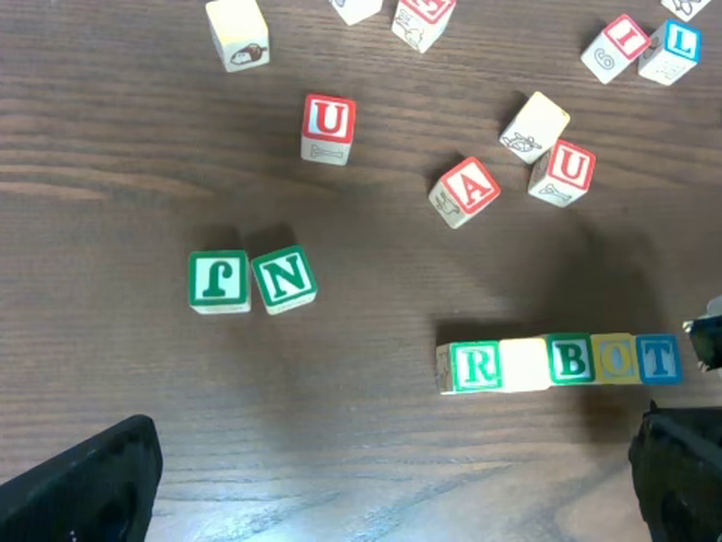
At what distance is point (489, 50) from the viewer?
35.9 cm

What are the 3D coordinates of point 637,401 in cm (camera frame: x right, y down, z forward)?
(18.5, 8.7, 31.5)

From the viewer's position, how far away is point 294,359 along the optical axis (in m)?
0.293

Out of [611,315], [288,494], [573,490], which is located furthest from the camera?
[611,315]

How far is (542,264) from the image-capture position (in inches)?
12.88

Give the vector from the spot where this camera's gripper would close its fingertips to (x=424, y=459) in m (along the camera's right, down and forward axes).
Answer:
(0.033, 0.079, 0.195)

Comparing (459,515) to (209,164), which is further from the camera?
(209,164)

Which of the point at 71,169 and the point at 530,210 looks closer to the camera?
the point at 71,169

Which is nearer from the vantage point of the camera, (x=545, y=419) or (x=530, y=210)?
(x=545, y=419)

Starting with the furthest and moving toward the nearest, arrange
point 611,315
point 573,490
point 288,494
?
1. point 611,315
2. point 573,490
3. point 288,494

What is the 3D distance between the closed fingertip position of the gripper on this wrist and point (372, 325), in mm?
208

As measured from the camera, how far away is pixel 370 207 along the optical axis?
0.320 m

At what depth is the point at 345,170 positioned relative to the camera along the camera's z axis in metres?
0.323

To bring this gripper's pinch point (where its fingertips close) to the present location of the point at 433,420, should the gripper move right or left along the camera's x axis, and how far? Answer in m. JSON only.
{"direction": "right", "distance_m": 0.040}

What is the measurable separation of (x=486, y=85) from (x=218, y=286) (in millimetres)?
237

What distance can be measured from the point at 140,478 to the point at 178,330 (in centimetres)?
20.5

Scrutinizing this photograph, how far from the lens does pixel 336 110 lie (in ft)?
0.972

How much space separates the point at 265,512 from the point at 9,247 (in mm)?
207

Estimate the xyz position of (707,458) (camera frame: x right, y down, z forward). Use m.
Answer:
(0.053, 0.029, 0.071)

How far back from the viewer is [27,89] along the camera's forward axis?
0.308 metres

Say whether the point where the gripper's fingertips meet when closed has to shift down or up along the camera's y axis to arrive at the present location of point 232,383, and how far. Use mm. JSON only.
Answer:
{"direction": "down", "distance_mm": 31}

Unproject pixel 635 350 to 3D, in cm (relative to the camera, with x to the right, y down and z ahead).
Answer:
(16.8, 4.8, 28.8)

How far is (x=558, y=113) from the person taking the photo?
0.316 m

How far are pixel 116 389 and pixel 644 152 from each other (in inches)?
15.44

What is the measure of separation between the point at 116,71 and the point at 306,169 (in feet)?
0.439

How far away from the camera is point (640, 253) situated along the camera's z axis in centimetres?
33.9

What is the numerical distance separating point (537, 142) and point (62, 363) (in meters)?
0.314
